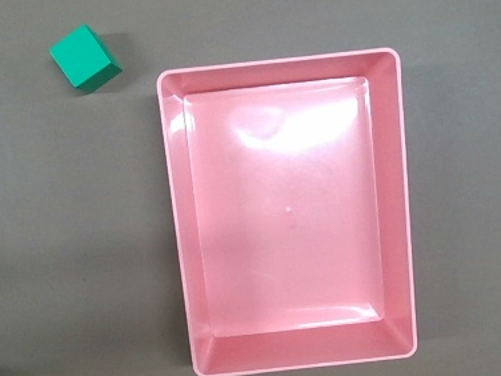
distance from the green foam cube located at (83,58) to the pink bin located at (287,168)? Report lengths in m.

0.255 m.

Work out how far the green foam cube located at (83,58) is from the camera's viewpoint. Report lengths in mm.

546 mm.

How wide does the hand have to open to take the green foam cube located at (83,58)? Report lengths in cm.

5.3 cm.

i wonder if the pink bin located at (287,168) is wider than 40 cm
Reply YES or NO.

NO.

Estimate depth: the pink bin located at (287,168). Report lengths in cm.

61.6 cm.

